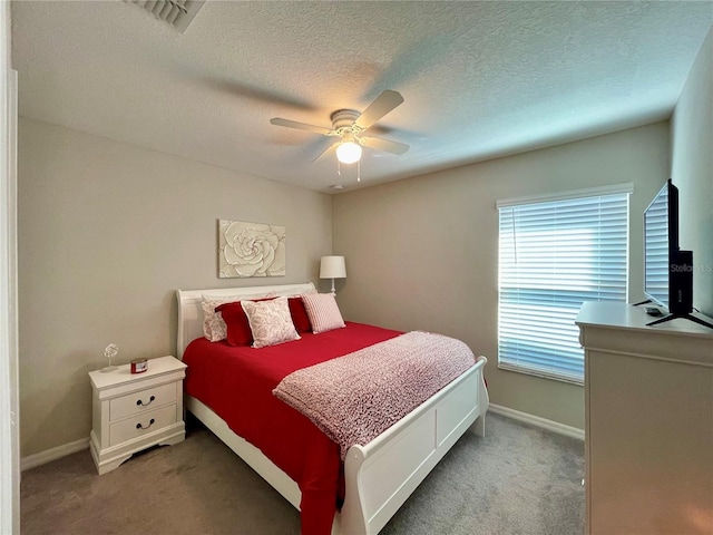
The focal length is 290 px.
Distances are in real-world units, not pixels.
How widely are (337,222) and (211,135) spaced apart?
7.19 ft

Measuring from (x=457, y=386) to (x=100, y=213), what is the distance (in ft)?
10.3

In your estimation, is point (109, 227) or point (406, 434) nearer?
point (406, 434)

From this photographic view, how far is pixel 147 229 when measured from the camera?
104 inches

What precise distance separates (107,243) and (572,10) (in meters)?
3.32

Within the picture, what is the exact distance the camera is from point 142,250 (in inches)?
103

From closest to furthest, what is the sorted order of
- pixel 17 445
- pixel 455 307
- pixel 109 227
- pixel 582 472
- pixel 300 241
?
pixel 17 445 → pixel 582 472 → pixel 109 227 → pixel 455 307 → pixel 300 241

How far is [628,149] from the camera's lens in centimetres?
224

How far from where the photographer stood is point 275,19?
4.16 ft

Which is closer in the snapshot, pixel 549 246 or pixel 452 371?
pixel 452 371

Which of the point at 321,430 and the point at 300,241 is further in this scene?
the point at 300,241

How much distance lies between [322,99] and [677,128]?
7.42 ft

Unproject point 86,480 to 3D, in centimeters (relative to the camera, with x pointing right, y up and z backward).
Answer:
(-181, -143, -196)

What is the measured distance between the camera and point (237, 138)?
95.2 inches

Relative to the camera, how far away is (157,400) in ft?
7.54

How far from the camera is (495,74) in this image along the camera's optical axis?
1620 millimetres

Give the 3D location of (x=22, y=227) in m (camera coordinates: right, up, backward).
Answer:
(-2.35, 0.28, -2.07)

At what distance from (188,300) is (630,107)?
378cm

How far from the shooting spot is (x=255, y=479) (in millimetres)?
1989

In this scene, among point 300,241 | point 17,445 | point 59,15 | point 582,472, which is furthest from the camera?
point 300,241

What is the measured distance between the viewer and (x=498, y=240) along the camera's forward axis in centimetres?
287

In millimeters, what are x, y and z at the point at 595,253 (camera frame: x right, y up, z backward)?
(1953, 114, -2393)

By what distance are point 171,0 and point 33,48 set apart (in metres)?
0.86
